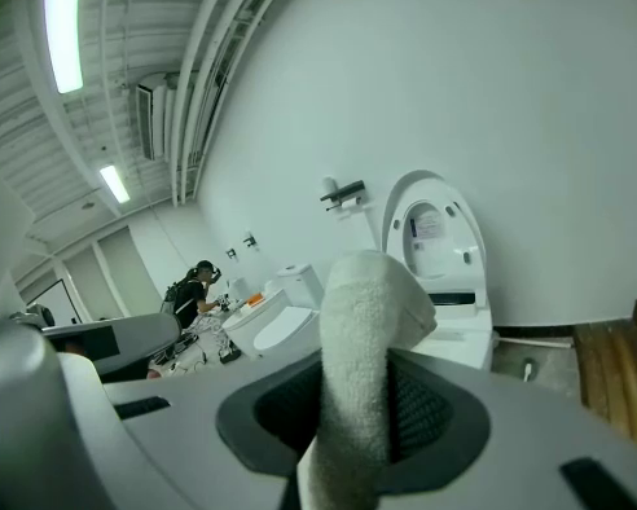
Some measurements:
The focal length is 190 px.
What's the spatial distance between the toilet bowl @ (462, 338) and the point at (427, 281)?
Options: 12.4cm | 26.9cm | 5.7cm
26.9cm
Check whether the point at (205, 128) lies at a greater depth than the point at (427, 281).
Options: No | Yes
Yes
Estimate the distance from the camera to the point at (360, 189).
Options: 107.9cm | 32.4cm | 197.0cm | 59.1cm
107.9cm
From the camera, how far is the toilet bowl @ (462, 338)?
Options: 58.5cm | 30.2cm | 15.6cm
58.5cm
What's the camera depth reading for the point at (343, 201)?
Options: 113.5cm | 172.8cm
113.5cm
Which has more distance from the camera: the point at (324, 121) or the point at (268, 158)?
Options: the point at (268, 158) | the point at (324, 121)
the point at (268, 158)
